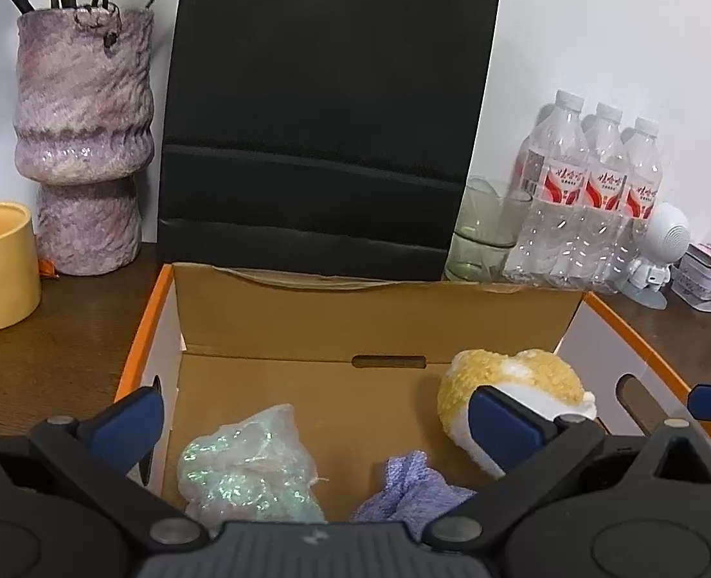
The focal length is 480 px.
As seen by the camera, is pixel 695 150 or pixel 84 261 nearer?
pixel 84 261

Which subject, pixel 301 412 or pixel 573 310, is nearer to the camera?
pixel 301 412

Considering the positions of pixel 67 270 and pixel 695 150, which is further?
pixel 695 150

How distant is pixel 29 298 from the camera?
1.060ft

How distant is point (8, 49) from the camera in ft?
1.21

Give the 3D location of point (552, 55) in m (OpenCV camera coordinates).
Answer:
(0.229, -0.261, 0.467)

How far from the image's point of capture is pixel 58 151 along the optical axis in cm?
32.2

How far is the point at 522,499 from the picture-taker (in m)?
0.07

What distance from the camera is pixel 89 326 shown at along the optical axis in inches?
13.18

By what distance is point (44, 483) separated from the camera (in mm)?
74

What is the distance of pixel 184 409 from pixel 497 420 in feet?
0.72

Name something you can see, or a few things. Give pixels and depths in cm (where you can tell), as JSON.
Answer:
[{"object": "yellow-and-white plush toy", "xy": [513, 389]}, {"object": "purple cloth", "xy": [410, 488], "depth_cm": 22.4}, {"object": "black paper bag", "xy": [326, 112], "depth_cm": 36.3}, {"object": "glittery plastic bag", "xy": [249, 469], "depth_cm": 19.1}]

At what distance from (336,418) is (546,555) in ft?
0.85

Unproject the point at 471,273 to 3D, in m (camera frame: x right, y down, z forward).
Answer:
(0.126, -0.017, 0.510)

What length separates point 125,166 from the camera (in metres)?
0.36

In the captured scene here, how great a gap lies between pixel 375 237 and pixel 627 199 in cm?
33.3

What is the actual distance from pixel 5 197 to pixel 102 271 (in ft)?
0.65

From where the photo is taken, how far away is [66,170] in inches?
13.01
